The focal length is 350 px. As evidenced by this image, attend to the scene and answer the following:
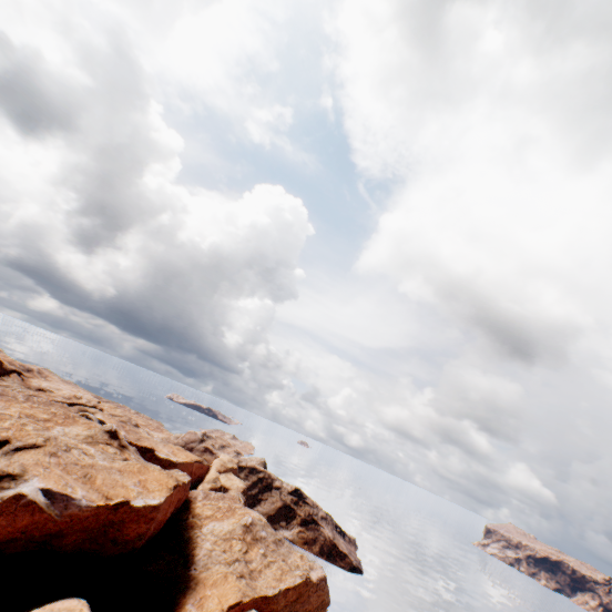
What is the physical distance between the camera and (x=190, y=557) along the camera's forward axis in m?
47.8

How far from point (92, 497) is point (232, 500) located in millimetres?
31498

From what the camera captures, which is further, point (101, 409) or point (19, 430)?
point (101, 409)

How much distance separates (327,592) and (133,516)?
29.5 m

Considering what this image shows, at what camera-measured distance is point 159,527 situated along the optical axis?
157 feet

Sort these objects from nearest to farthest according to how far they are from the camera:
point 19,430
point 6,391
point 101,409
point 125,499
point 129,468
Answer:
point 125,499 → point 19,430 → point 129,468 → point 6,391 → point 101,409

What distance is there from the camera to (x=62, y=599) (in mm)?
29835

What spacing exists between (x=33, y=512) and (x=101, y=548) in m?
13.2

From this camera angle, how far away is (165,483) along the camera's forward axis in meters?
46.5

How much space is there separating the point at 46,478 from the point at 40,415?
92.3 ft

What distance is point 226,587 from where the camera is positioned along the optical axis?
4251 cm

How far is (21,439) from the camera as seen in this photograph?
40451 millimetres

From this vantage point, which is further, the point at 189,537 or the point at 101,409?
the point at 101,409

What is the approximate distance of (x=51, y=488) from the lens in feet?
107

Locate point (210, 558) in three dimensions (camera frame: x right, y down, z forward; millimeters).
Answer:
(-12706, 33450, 48299)

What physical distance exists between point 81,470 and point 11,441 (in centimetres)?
778

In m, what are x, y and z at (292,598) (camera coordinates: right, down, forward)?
(-1.71, 36.62, 45.54)

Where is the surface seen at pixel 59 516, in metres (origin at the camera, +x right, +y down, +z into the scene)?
(-22.02, 18.74, 32.70)

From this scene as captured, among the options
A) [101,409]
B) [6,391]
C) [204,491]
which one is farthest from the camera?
[101,409]

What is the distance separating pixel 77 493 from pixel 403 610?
2667 inches

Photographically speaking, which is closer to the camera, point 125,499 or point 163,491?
point 125,499

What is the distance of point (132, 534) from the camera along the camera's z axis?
40.8 metres

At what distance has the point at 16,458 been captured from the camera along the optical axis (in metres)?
37.8
